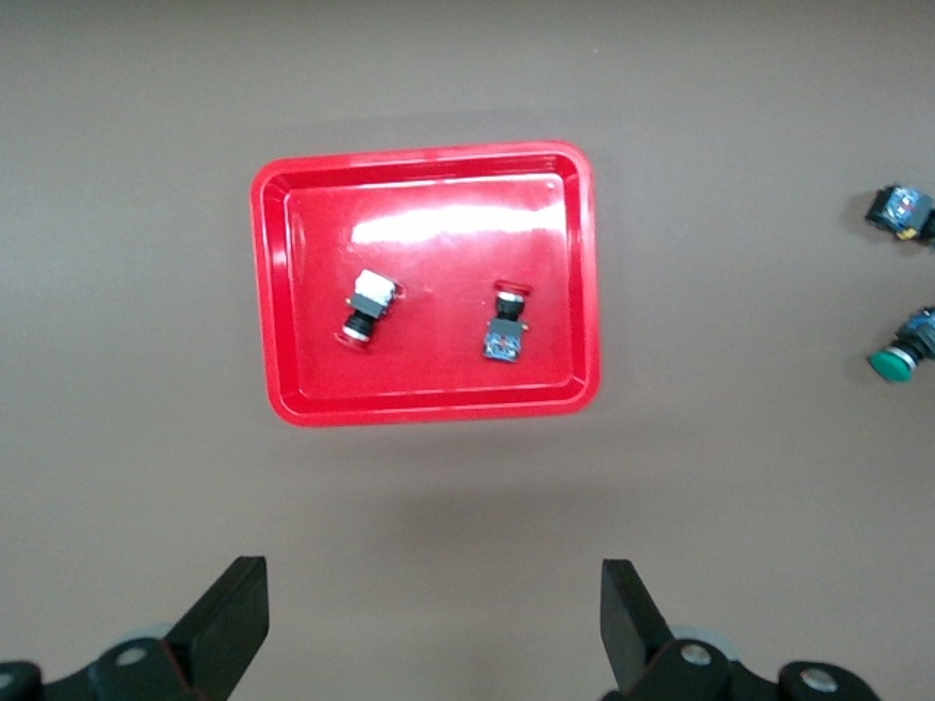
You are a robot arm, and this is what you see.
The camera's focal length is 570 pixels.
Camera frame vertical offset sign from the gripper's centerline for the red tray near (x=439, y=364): up
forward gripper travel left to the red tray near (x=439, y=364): 16.6 inches
